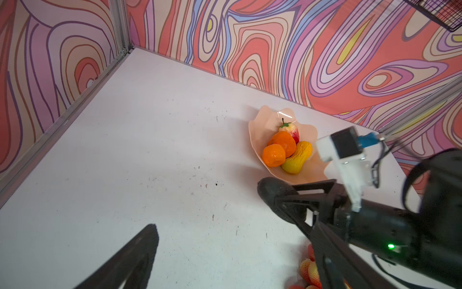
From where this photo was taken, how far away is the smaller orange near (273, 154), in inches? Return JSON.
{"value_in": 15.6}
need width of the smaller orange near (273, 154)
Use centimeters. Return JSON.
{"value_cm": 6.0}
